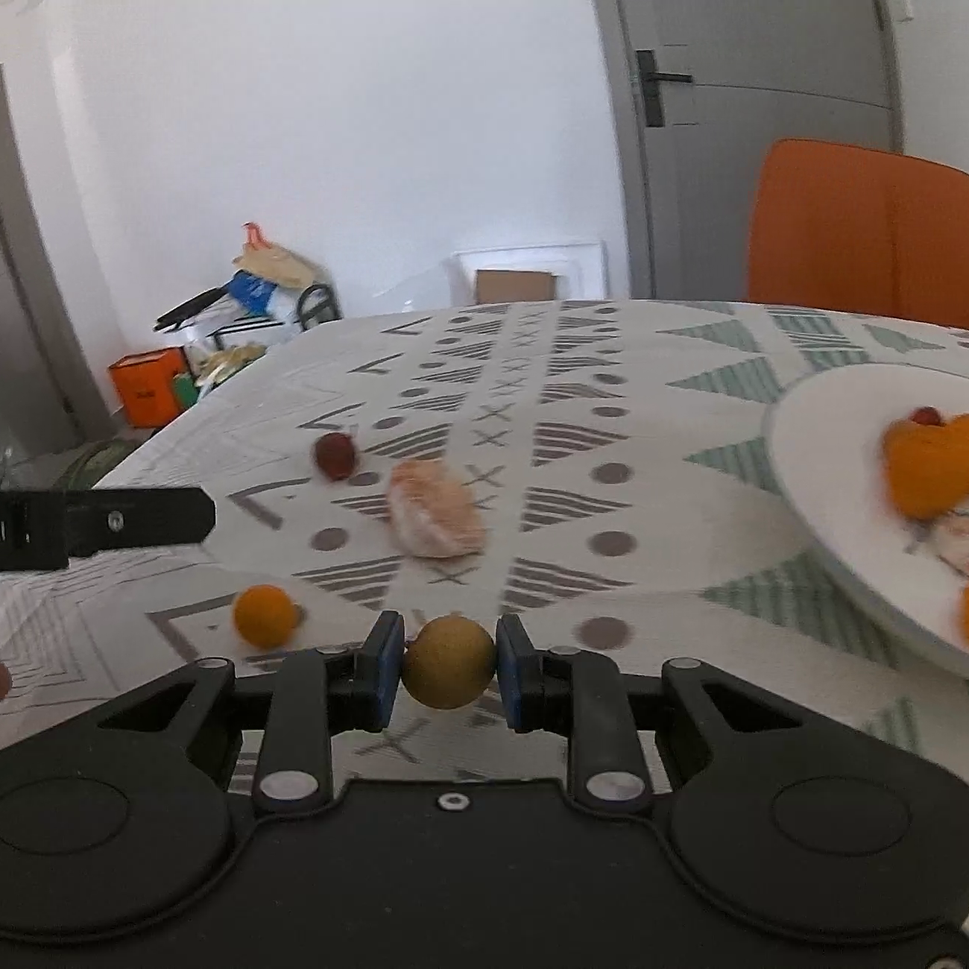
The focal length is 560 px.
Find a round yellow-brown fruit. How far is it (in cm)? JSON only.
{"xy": [447, 668], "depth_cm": 11.7}
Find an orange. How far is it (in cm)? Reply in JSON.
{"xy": [265, 617], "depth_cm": 19.8}
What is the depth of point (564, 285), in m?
1.590
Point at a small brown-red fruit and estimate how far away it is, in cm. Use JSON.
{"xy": [335, 455], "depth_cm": 29.0}
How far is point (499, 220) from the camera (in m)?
1.551
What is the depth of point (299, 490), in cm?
28.9
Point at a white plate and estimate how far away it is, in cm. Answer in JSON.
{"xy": [824, 432], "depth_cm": 21.4}
